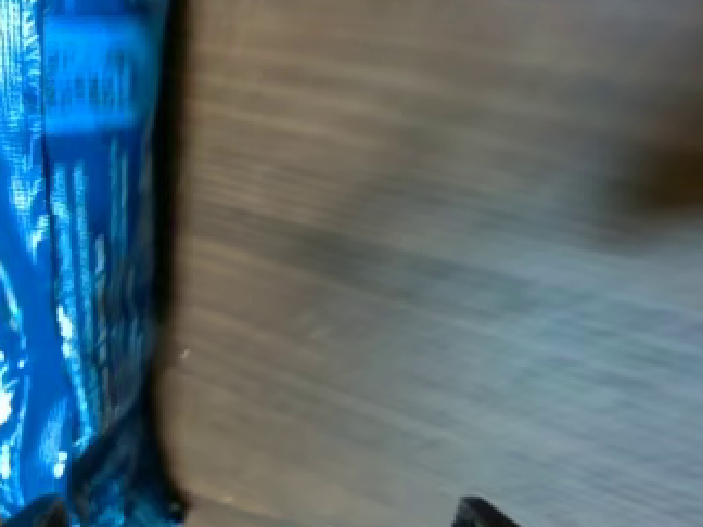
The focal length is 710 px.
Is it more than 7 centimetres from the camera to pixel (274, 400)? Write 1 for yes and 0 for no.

1

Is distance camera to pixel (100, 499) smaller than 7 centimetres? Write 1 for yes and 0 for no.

0

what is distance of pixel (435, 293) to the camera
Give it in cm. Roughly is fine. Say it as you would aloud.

Fourteen centimetres.

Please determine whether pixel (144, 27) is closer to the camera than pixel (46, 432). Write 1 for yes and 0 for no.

1

